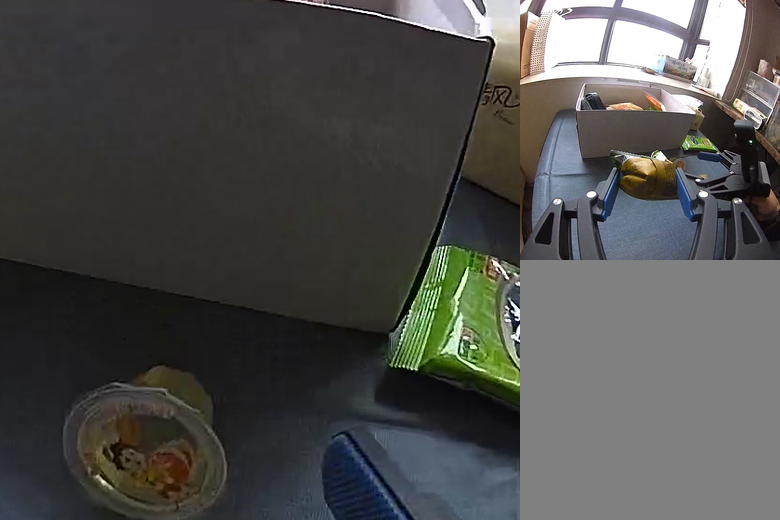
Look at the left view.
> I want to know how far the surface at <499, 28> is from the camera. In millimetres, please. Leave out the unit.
280
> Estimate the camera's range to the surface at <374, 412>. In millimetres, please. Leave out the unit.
195
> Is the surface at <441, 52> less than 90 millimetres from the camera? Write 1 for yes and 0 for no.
0
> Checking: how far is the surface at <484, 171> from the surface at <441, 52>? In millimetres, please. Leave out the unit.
171
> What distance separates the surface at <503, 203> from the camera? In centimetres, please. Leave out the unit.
30.0
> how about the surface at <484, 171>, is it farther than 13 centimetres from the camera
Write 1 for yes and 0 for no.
1
